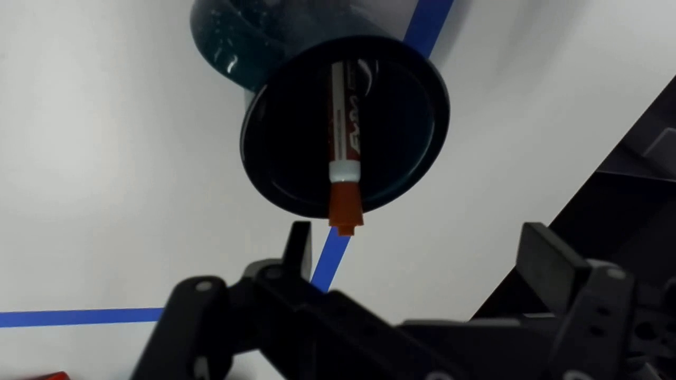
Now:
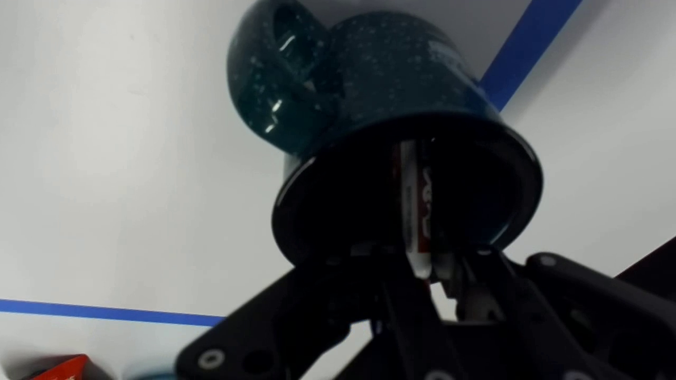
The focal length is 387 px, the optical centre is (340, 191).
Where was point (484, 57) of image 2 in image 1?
[400, 23]
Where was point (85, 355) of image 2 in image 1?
[64, 373]
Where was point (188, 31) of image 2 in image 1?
[151, 16]
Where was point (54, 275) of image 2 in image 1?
[31, 278]
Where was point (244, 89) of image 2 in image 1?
[208, 35]
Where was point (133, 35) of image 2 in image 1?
[102, 22]
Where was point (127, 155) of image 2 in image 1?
[101, 140]
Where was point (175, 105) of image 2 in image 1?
[143, 86]
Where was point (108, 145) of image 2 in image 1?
[83, 130]
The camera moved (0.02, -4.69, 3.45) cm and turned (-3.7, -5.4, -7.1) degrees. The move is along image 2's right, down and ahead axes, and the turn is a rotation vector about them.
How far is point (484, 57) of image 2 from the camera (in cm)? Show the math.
Match in image 1: (400, 23)
Lens distortion: small
With the camera's turn undone = (400, 23) rotated by (3.7, 5.4, 7.1) degrees = (464, 0)
Shift in y = 0 - 57 = -57 px
Pixels from centre = 0 - 191 = -191 px
Depth = (focal length * move down - pixels from centre * move ahead) / shift = (387 * (-4.69) - (-191) * 3.45) / (-57) = (-1815.03 - (-658.95)) / (-57) = -1156.08 / (-57) = 20.3 cm
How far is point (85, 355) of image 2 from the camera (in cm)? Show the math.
Match in image 1: (64, 373)
Lens distortion: small
With the camera's turn undone = (64, 373) rotated by (3.7, 5.4, 7.1) degrees = (105, 304)
Shift in y = 304 - 355 = -51 px
Pixels from centre = 304 - 191 = 113 px
Depth = (focal length * move down - pixels from centre * move ahead) / shift = (387 * (-4.69) - 113 * 3.45) / (-51) = (-1815.03 - 389.85) / (-51) = -2204.88 / (-51) = 43.2 cm
